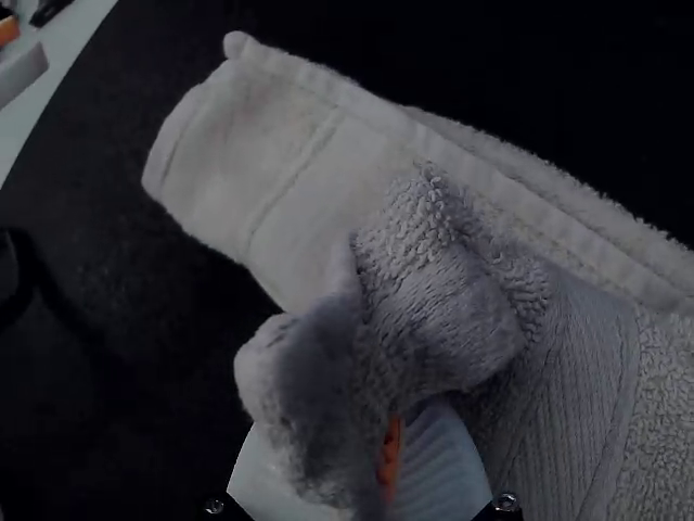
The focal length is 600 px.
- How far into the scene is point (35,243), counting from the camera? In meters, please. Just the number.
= 0.373
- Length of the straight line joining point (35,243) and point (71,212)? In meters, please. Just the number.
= 0.053
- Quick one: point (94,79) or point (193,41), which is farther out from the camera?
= point (94,79)
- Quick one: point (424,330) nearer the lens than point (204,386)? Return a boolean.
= true
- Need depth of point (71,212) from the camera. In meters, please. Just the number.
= 0.350
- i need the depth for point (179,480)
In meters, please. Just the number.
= 0.236
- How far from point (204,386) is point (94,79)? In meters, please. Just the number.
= 0.282
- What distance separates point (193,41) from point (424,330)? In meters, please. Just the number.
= 0.273
